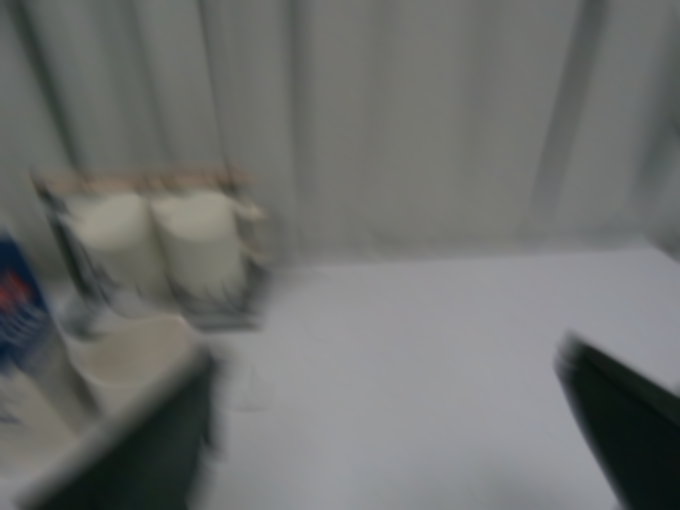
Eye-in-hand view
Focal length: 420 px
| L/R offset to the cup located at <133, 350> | left 8 inches |
